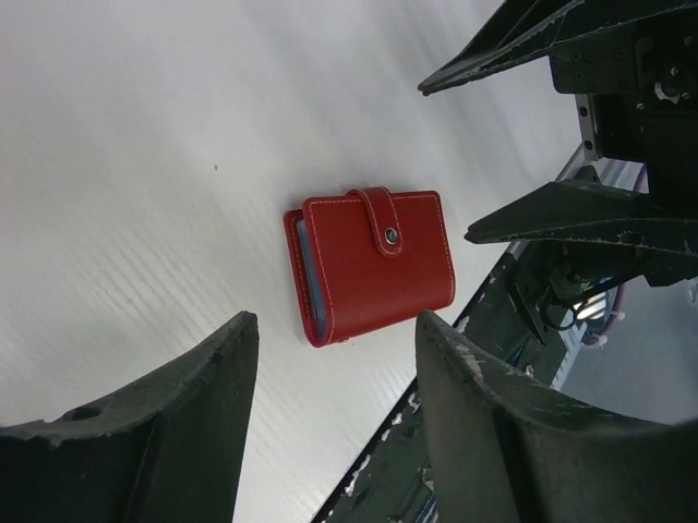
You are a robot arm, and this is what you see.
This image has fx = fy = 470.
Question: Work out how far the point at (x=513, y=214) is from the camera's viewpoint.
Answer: approximately 26.4 cm

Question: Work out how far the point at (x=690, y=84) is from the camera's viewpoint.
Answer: approximately 20.3 cm

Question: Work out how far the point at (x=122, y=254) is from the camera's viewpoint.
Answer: approximately 19.6 cm

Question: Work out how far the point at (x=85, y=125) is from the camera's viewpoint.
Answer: approximately 19.2 cm

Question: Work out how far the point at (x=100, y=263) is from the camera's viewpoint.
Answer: approximately 19.1 cm

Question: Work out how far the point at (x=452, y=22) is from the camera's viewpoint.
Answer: approximately 36.2 cm

